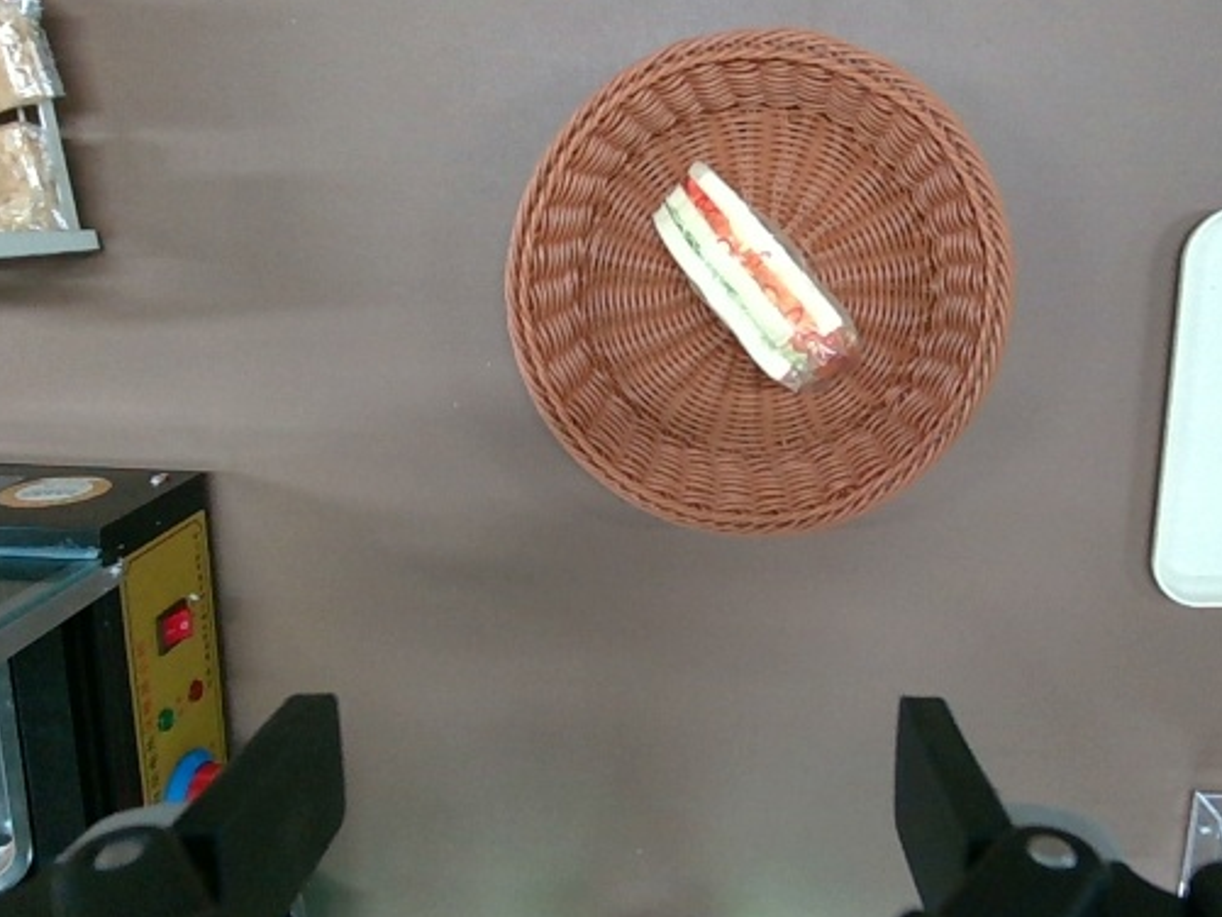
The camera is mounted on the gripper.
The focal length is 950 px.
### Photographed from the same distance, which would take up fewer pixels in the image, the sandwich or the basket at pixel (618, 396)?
The sandwich.

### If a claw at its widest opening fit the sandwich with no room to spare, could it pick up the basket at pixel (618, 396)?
No.

